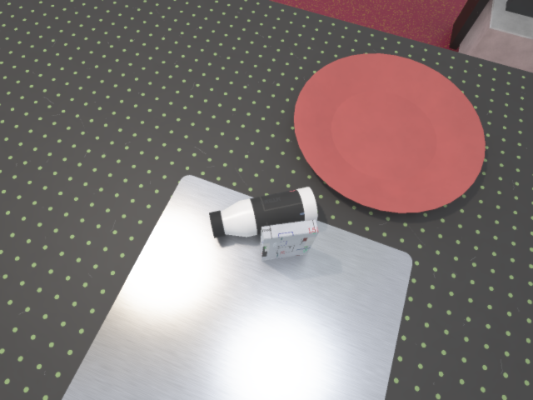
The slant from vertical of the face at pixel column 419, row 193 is 67°.
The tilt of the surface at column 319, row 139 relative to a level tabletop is 21°.
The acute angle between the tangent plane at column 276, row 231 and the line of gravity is 90°.
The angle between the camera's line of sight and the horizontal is 66°.
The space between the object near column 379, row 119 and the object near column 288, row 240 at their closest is 7.0 cm.
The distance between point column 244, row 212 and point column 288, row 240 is 6.5 cm.
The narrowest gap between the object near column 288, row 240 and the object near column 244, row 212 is 1.3 cm.
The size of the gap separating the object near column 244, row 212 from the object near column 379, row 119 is 2.3 cm.
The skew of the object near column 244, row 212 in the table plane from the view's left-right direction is 13°.
